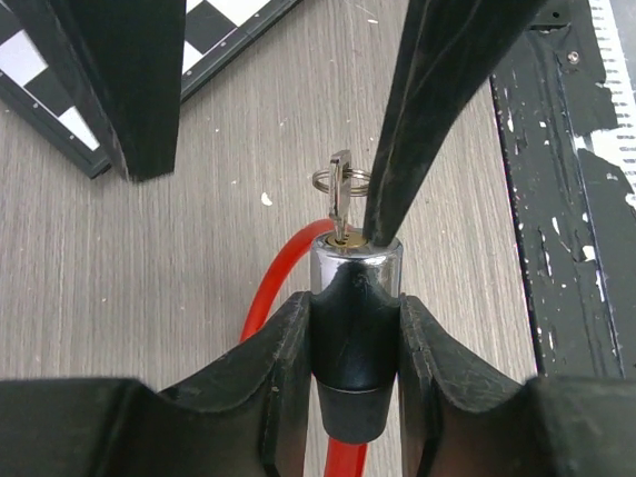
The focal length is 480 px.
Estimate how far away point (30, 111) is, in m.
0.335
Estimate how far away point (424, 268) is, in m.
0.361
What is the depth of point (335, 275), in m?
0.121
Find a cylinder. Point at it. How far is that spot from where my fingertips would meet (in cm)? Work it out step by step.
Where the fingertips would meet: pixel (349, 304), depth ≈ 14.9 cm
Cylinder: pixel (355, 268), depth ≈ 11.9 cm
Forward = object depth − fingertip depth = 11.9 − 14.9 = -3.0 cm
Right of the fingertips ≈ 0.2 cm
Down from the fingertips ≈ -1.2 cm
Straight-line distance = √(forward² + right² + down²) = √((-3.0)² + 0.2² + (-1.2)²) = 3.2 cm
